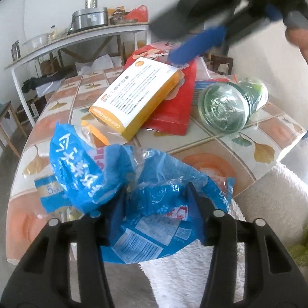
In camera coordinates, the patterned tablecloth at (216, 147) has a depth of 17.4 cm.
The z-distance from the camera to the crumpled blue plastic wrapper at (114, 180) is 9.5 cm.
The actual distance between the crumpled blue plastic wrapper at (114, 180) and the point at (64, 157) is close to 3.8 cm.
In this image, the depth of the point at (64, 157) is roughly 8.7 cm.
